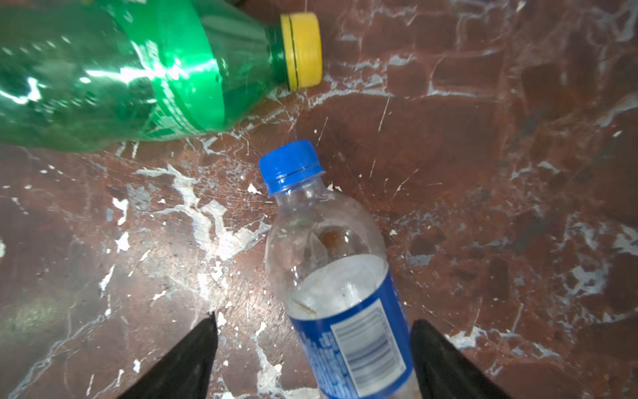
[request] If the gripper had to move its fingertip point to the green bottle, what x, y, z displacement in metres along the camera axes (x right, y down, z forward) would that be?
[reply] (-0.078, -0.099, -0.004)
